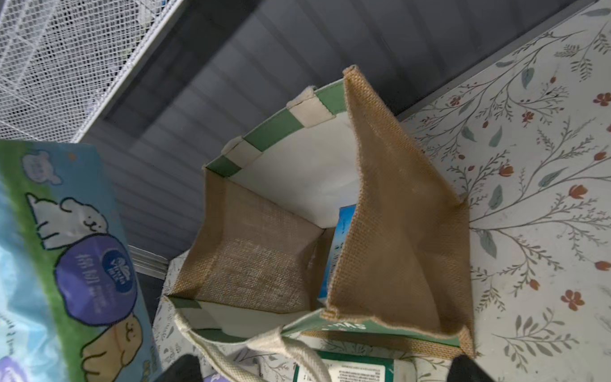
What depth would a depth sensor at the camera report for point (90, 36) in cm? Looks like 34.4 cm.
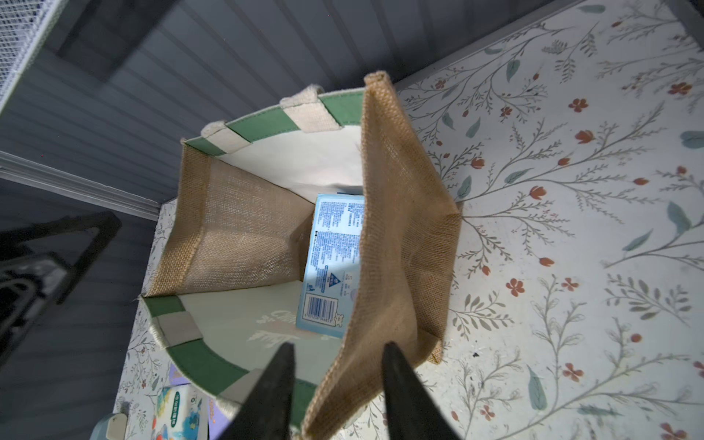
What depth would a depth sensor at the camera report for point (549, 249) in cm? Looks like 26.9 cm.
